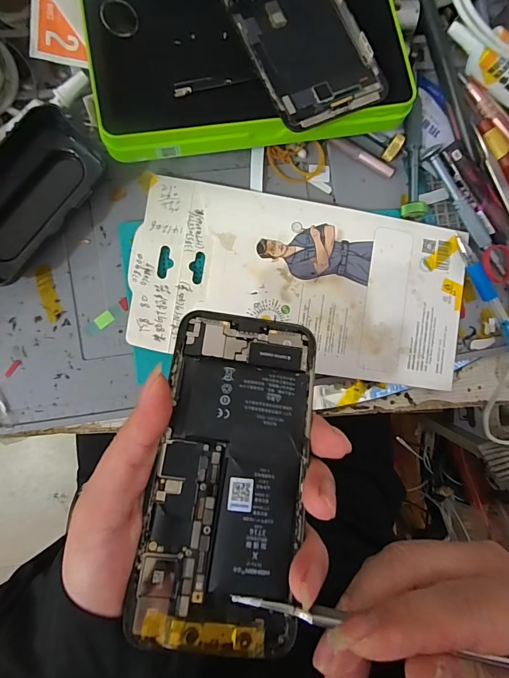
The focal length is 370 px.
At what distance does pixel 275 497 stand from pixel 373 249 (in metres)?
0.184

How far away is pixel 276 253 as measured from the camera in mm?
254

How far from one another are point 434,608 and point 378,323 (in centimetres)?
16.9

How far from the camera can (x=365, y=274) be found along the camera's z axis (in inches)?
10.35

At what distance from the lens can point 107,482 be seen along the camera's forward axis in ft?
0.490

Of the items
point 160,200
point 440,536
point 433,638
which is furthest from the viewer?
point 440,536

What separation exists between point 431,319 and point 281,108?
174 millimetres

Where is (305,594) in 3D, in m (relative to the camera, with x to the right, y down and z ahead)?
(0.019, 0.096, 0.138)

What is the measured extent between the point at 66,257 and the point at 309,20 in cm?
21.0

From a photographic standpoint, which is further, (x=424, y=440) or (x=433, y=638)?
(x=424, y=440)

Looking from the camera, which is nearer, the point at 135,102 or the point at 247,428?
the point at 247,428

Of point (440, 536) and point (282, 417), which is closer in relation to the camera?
point (282, 417)

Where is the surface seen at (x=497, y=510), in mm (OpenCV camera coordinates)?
(524, 372, 793)

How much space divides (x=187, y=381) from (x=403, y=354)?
0.546 feet

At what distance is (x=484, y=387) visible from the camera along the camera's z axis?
0.947 ft

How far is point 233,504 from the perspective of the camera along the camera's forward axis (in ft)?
0.524

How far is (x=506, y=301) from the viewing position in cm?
28.2

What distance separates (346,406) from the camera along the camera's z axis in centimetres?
27.6

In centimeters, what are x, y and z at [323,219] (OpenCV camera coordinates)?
(4.9, -8.4, 25.9)

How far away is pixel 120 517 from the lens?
0.147 m

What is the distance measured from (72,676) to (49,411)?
0.150m

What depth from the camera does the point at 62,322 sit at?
247mm

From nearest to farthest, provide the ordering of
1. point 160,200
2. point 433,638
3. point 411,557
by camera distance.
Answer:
point 433,638
point 411,557
point 160,200
